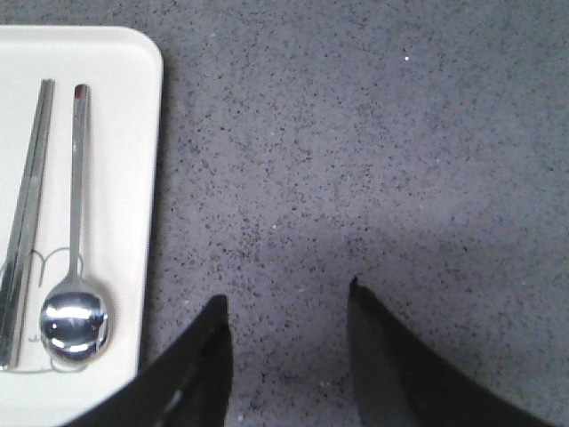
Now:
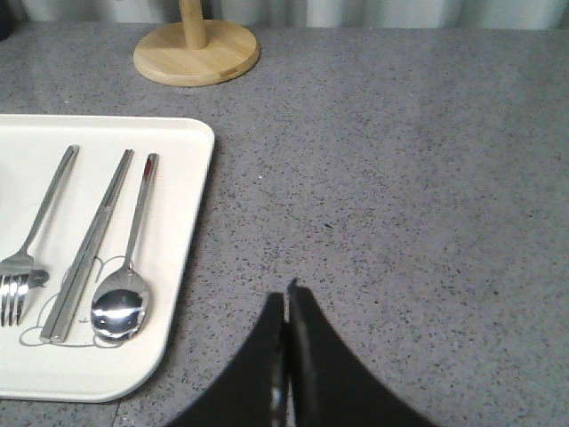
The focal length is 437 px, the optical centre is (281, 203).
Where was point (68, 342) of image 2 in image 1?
[21, 367]
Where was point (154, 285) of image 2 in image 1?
[112, 286]
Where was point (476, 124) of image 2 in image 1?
[500, 25]
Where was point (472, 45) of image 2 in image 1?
out of view
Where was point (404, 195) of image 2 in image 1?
[408, 142]
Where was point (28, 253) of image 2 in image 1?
out of view
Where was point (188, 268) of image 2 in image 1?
[152, 259]
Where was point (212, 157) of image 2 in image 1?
[163, 88]
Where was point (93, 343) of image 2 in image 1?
[52, 368]
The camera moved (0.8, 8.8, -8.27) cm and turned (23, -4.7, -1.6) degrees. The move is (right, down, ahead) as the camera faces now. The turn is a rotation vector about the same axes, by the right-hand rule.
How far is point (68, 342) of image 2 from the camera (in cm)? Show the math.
Match in image 1: (21, 367)
Lens distortion: small
Corrected for the turn = (21, 367) rotated by (-23, 4.7, 1.6) degrees = (-3, 591)
Parallax in y = 591 − 342 = 249 px
Pixels from centre = 591 − 203 = 388 px
Depth = (focal length × move down − pixels from centre × move ahead) / parallax = (437 × 8.8 − 388 × (-8.27)) / 249 = (3845.6 − (-3208.76)) / 249 = 7054.36 / 249 = 28.3 cm
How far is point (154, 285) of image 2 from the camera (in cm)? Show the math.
Match in image 1: (112, 286)
Lens distortion: small
Corrected for the turn = (112, 286) rotated by (-23, 4.7, 1.6) degrees = (122, 483)
Parallax in y = 483 − 285 = 198 px
Pixels from centre = 483 − 203 = 280 px
Depth = (focal length × move down − pixels from centre × move ahead) / parallax = (437 × 8.8 − 280 × (-8.27)) / 198 = (3845.6 − (-2315.6)) / 198 = 6161.2 / 198 = 31.1 cm
